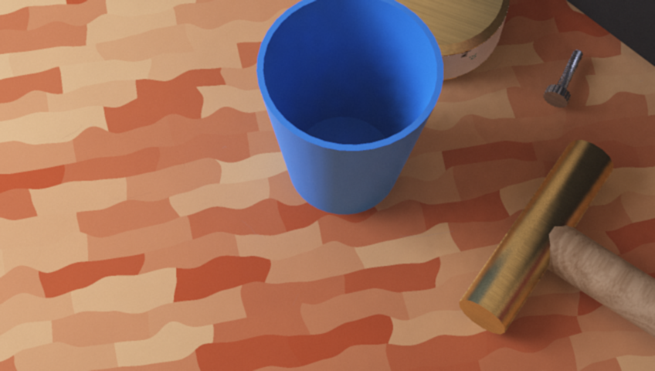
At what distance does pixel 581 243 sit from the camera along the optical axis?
53.3 cm

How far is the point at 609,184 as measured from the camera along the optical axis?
0.575m

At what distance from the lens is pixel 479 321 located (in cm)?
53.5

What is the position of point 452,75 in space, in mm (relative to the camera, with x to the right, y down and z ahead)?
(70, -62, 593)

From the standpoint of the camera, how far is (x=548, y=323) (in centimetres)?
54.1

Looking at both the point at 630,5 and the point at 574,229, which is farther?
the point at 630,5

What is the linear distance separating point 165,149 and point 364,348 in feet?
0.508

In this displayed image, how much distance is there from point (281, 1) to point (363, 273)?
17.5 cm

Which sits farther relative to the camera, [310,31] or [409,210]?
[409,210]

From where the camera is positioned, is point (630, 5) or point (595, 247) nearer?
point (595, 247)

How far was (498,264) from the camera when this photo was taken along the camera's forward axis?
528mm

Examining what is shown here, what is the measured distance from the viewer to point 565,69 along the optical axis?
1.949ft

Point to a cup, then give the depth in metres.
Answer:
(348, 96), 0.569 metres

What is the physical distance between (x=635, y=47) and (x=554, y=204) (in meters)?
0.121

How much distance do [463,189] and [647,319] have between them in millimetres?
117

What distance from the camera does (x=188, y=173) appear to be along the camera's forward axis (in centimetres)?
57.3

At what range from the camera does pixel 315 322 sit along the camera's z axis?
539mm

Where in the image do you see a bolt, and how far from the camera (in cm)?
[560, 90], 58.3 cm

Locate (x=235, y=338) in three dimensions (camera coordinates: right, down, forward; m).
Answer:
(-0.047, 0.077, 0.535)
